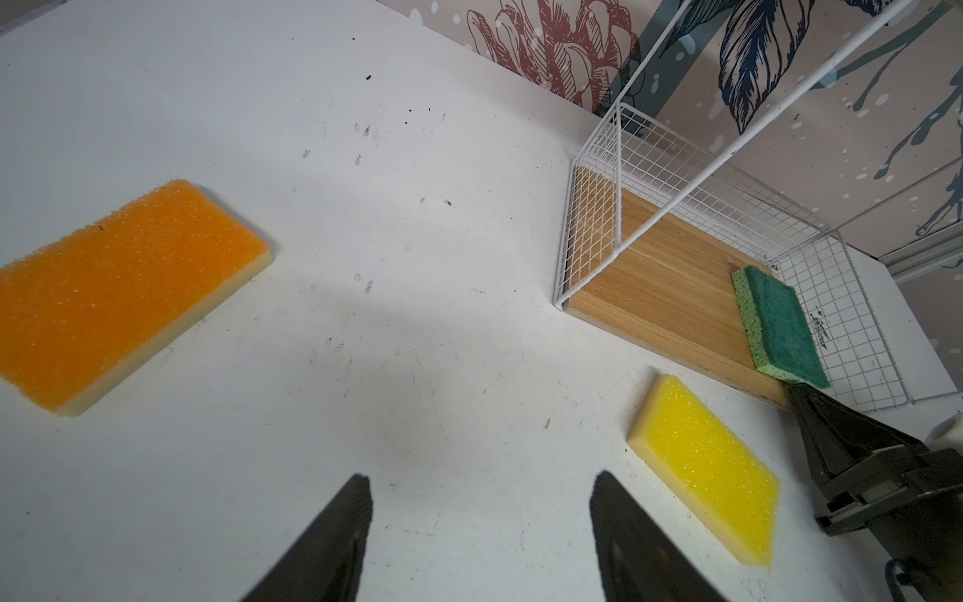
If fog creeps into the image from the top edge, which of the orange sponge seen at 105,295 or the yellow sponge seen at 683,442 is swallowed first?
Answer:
the orange sponge
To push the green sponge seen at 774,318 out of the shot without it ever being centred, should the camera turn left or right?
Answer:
left
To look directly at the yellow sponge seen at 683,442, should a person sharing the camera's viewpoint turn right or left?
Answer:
right
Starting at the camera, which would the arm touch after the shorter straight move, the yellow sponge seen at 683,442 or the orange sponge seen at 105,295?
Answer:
the orange sponge
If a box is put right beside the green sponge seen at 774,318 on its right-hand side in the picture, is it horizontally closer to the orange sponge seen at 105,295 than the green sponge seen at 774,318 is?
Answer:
no
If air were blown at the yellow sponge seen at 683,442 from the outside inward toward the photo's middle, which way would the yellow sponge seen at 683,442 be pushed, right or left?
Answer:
left
